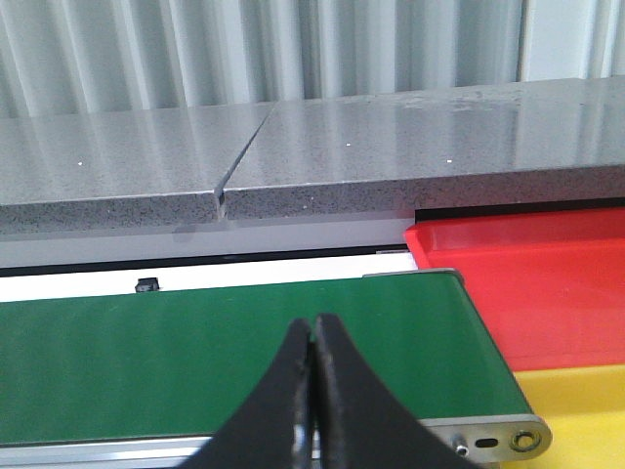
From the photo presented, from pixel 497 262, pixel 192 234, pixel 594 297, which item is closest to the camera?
pixel 594 297

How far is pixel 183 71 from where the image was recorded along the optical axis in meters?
1.11

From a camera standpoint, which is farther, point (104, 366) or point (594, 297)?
point (594, 297)

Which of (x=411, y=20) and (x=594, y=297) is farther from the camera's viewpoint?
(x=411, y=20)

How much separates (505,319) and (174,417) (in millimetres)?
303

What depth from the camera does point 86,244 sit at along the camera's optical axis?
1.897 ft

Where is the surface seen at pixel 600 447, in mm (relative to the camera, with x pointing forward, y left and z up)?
(308, -185, -142)

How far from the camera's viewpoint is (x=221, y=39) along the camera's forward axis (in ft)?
3.58

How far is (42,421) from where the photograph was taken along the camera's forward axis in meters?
0.27

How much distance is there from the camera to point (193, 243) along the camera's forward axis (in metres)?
0.57

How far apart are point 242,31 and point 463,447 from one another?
101.0cm

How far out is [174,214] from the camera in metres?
0.54

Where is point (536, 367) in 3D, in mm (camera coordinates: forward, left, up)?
(333, -156, -99)

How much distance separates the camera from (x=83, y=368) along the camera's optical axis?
1.021 ft

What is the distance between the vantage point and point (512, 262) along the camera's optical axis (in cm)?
52.8

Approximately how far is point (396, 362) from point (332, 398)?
0.747 ft

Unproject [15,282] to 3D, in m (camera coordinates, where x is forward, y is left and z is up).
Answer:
(0.576, 0.349, -0.071)

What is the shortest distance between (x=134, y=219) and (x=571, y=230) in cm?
49.4

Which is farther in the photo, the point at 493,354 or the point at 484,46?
the point at 484,46

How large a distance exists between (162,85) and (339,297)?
0.95 metres

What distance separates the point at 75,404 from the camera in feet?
0.93

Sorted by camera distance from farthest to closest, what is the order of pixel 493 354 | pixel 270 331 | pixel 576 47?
pixel 576 47, pixel 270 331, pixel 493 354

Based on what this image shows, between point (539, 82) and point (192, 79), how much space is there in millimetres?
769
